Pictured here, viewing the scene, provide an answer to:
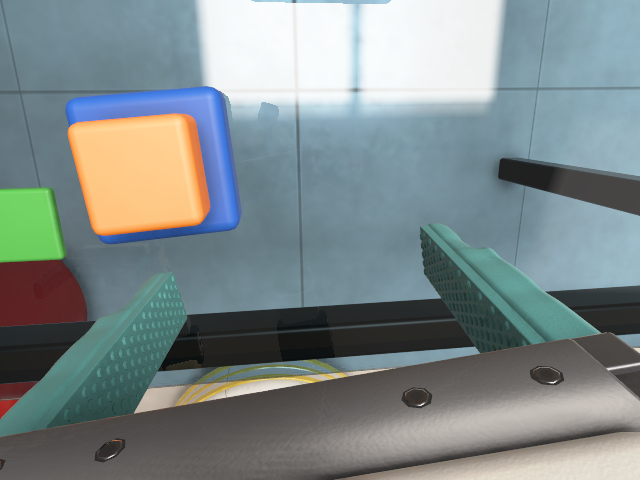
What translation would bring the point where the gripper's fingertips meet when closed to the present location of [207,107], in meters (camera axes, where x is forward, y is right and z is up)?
(0.056, -0.057, 0.093)

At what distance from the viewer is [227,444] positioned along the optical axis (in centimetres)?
6.3

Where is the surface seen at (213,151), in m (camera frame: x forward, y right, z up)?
(0.248, -0.064, 0.054)

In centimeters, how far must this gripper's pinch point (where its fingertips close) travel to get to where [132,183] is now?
10.3

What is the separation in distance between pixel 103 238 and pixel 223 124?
0.103 m

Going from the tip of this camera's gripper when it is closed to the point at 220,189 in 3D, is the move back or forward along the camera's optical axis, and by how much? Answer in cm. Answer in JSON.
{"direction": "forward", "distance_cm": 7.0}

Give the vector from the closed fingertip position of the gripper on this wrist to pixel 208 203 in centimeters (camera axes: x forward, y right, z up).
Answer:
(5.9, -5.7, 3.7)

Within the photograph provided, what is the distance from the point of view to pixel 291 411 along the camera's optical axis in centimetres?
6.8

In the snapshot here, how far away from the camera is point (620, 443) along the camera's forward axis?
0.051m

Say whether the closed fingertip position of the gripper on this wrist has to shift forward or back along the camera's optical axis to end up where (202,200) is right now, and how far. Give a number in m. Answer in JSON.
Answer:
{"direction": "forward", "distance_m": 0.041}

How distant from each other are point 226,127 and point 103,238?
103 millimetres

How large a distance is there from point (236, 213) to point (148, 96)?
84 millimetres

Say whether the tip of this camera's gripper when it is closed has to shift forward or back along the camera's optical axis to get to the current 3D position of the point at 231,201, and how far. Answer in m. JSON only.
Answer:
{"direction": "forward", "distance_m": 0.075}

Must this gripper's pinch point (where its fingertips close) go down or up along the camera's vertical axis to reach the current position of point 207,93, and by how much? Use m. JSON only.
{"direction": "up", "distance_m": 0.101}

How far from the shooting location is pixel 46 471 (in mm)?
65

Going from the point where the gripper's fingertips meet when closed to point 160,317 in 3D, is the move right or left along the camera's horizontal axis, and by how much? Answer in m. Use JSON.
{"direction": "left", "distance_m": 0.054}

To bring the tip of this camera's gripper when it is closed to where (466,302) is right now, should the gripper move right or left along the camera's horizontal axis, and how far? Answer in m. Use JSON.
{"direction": "right", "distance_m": 0.056}

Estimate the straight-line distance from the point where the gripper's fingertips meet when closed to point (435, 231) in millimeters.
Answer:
61

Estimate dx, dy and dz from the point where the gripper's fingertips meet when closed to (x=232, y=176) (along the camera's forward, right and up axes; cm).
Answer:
(7.4, -4.7, 5.5)

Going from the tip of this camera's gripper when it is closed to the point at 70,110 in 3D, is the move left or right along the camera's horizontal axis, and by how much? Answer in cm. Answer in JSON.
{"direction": "left", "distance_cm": 13.3}
